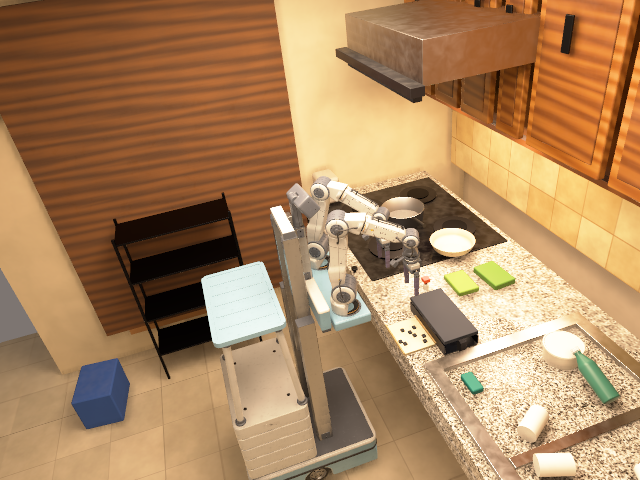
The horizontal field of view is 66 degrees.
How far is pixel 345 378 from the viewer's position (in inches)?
115.95

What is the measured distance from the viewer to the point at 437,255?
8.789ft

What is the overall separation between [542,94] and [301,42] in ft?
4.926

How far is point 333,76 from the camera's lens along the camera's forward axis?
3077 millimetres

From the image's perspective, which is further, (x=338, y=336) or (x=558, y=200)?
(x=338, y=336)

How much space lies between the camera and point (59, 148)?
2769mm

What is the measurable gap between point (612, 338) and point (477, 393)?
26.00 inches

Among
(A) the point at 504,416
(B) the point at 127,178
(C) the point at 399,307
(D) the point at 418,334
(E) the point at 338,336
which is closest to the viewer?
(A) the point at 504,416

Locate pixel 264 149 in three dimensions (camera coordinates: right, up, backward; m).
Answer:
(-0.354, 0.576, -3.140)

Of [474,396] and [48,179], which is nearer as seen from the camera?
[474,396]

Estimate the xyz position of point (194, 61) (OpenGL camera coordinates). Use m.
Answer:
(-0.702, 0.999, -2.759)

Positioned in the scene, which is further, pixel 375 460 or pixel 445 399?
pixel 375 460

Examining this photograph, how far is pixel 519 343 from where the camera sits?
6.811 ft

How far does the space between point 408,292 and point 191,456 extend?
1611 millimetres

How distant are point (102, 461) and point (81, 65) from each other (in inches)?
88.77

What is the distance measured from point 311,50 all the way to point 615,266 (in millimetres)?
2025

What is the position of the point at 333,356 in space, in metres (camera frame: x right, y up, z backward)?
(0.093, -0.804, -3.402)

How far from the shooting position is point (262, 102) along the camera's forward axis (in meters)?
2.988

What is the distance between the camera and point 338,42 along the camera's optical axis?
2.983m

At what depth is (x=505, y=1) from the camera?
2.221 metres

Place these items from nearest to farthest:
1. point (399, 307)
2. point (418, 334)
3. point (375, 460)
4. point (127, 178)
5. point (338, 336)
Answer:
point (418, 334) → point (399, 307) → point (375, 460) → point (127, 178) → point (338, 336)

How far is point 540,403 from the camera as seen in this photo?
184.3cm

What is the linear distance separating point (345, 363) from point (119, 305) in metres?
1.595
